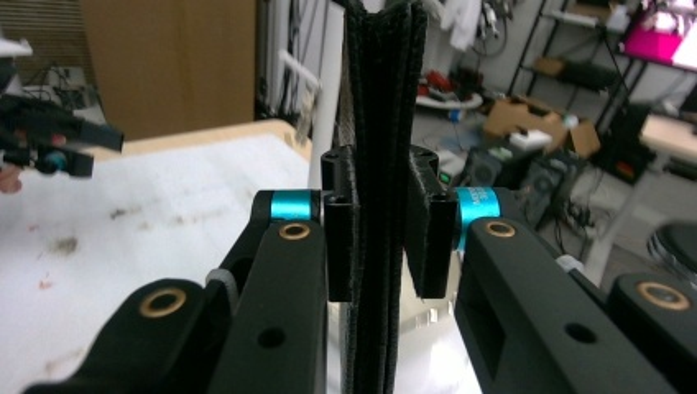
Report the depth value at the board near x=382, y=123. Round it. Tell me briefly.

The board near x=382, y=123 sits about 9 cm away.

How far does pixel x=33, y=370 lie from the point of view of this shot? Round it. Tell me briefly.

Somewhere near 27 cm.

please estimate depth for pixel x=536, y=307
Round it. Tell me briefly.

Approximately 5 cm.

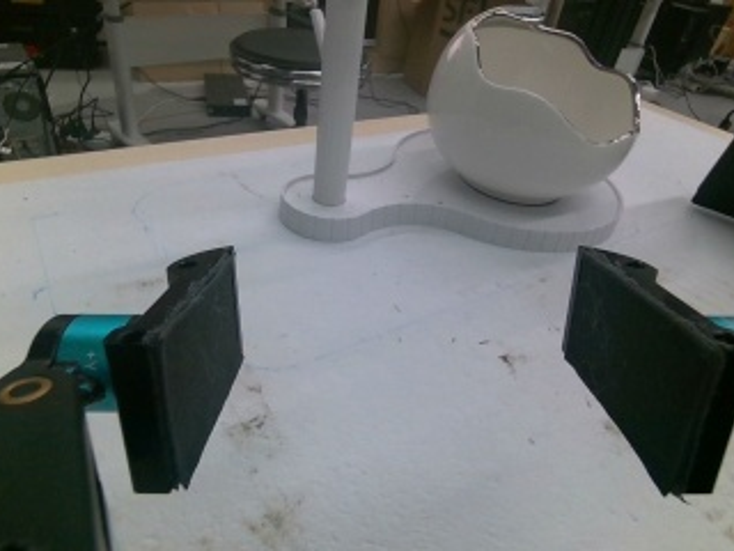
Report the depth value at the bowl near x=533, y=118. Round it. Tell me briefly.

The bowl near x=533, y=118 sits about 27 cm away.

How far does pixel x=115, y=260 lie from the point of view of this shot? Round it. Tell me briefly.

Somewhere near 25 cm.

please estimate depth for pixel x=303, y=249
Round it. Tell me briefly.

Approximately 28 cm.

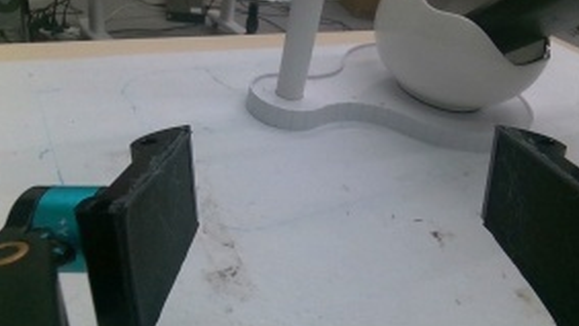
Report the depth value at the holder near x=440, y=37. Round it. Tell me briefly.

The holder near x=440, y=37 sits about 29 cm away.

How far does pixel x=444, y=199 lie from the point of view of this shot? Round it. Tell me briefly.

Somewhere near 28 cm.

please estimate depth for pixel x=292, y=288
Round it. Tell me briefly.

Approximately 20 cm.

